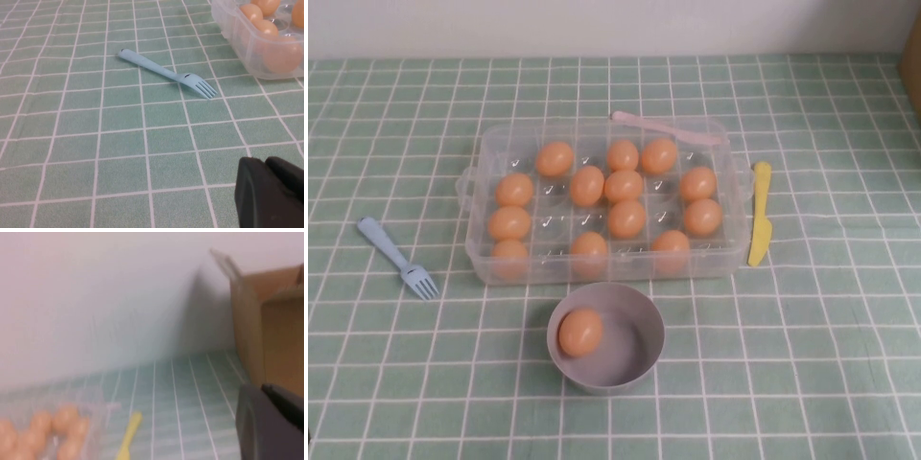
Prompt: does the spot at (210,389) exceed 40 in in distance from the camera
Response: no

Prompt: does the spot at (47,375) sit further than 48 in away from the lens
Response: no

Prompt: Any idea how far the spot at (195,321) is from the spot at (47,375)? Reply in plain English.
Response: I get 15.3 in.

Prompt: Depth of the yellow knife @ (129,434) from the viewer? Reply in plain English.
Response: Depth: 18.7 in.

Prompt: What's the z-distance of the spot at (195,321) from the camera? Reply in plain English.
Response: About 26.5 in from the camera.

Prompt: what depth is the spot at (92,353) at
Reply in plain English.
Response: About 27.6 in.

